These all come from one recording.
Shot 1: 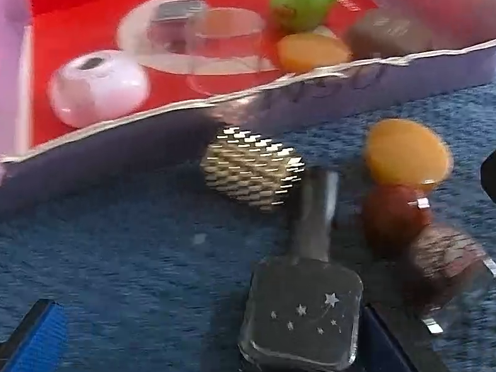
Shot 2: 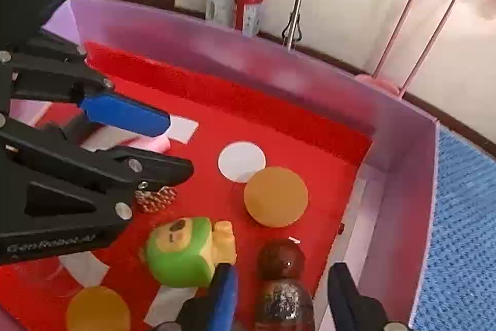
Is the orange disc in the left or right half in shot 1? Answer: right
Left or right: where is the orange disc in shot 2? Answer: left
